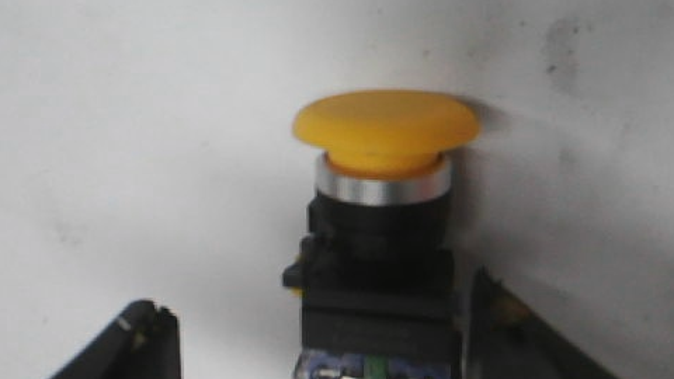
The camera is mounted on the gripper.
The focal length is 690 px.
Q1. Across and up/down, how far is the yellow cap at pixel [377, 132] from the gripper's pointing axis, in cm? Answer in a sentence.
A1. The alignment correction needed for the yellow cap at pixel [377, 132] in the end effector's frame is 1.1 cm right and 2.8 cm up.

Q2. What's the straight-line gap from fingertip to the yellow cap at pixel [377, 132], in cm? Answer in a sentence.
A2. The Euclidean distance from the gripper fingertips to the yellow cap at pixel [377, 132] is 4.3 cm.

